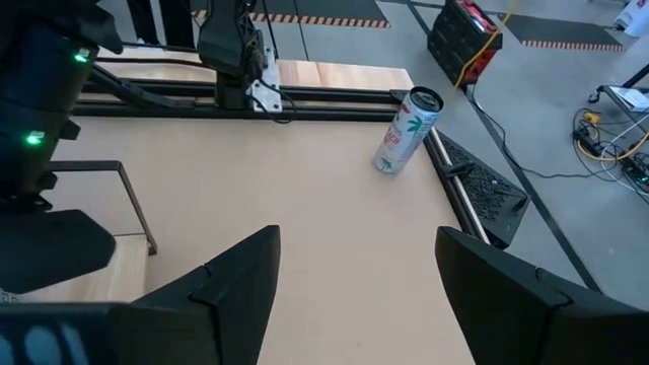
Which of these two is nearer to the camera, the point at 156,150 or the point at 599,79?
the point at 156,150

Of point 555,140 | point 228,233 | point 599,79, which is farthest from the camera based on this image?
point 599,79

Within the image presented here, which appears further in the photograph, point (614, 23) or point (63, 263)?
point (614, 23)

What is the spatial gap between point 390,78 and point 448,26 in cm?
196.0

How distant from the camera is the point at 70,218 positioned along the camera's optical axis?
19.1 centimetres

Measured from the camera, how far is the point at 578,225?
1898 millimetres

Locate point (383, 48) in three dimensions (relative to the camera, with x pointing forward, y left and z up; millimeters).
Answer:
(2443, -418, 1009)

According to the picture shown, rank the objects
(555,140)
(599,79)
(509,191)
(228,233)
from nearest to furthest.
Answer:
(228,233) → (509,191) → (555,140) → (599,79)

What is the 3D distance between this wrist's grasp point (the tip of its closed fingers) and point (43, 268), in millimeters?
177

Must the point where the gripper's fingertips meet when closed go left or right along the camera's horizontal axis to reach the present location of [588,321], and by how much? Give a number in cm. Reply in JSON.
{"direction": "right", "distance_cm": 3.2}

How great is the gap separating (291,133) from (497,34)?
1964 mm

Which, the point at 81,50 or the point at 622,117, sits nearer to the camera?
the point at 81,50

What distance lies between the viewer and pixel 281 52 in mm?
2119

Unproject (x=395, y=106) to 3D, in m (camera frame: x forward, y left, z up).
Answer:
(0.690, -0.143, 0.161)

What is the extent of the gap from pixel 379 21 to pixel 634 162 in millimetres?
2113

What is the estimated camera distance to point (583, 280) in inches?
66.01

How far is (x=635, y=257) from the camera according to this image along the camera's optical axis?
185.5 cm

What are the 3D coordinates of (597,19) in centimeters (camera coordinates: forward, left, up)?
(364.3, -301.3, 183.3)

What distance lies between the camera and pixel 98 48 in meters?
0.208

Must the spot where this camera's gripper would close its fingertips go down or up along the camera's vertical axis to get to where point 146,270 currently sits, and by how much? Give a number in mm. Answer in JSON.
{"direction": "down", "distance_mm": 78}

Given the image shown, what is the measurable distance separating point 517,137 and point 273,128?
216.0cm

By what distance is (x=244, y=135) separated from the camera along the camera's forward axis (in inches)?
22.32

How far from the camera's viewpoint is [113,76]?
0.476 meters

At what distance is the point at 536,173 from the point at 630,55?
264.2cm

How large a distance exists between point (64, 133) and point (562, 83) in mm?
3460

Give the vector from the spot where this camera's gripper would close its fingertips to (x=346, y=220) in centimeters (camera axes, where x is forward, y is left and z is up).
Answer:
(40.9, -1.9, -3.9)

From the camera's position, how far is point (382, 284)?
1.543 feet
